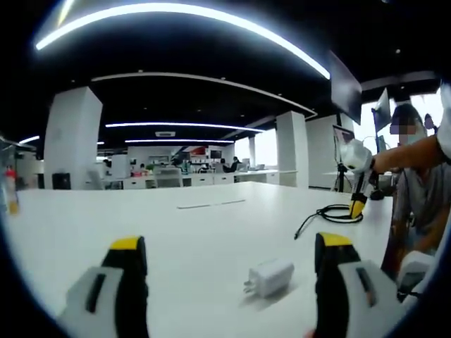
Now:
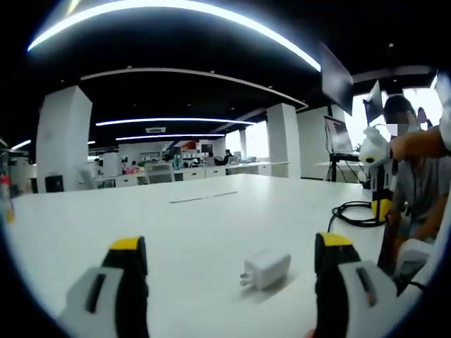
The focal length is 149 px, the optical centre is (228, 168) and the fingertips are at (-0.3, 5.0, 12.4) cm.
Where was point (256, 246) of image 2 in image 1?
[260, 256]
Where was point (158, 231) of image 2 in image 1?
[164, 236]
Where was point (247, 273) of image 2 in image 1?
[251, 281]
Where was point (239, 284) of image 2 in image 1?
[243, 292]
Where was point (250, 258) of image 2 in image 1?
[254, 267]
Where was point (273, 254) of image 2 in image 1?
[276, 264]
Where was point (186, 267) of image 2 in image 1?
[191, 274]
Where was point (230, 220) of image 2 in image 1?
[237, 229]
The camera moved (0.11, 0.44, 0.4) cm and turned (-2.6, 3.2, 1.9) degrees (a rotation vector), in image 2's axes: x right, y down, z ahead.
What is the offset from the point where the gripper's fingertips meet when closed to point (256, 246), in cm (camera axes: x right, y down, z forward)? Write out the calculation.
In image 1: (260, 256)
Lens distortion: too large to triangulate
Estimated depth ~ 22.0 cm
Right of the camera ~ 4.7 cm
Down from the camera ~ 13.1 cm
Offset = (right, down, depth) - fingertips = (4.7, 13.1, 22.0) - (-0.3, 5.0, 12.4) = (5.0, 8.1, 9.6) cm
Between the fingers? no
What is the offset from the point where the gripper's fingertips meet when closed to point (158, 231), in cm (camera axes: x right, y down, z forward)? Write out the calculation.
In image 1: (164, 236)
Lens distortion: too large to triangulate
Estimated depth ~ 28.2 cm
Right of the camera ~ -15.5 cm
Down from the camera ~ 14.0 cm
Offset = (right, down, depth) - fingertips = (-15.5, 14.0, 28.2) - (-0.3, 5.0, 12.4) = (-15.2, 9.0, 15.8) cm
Between the fingers? no
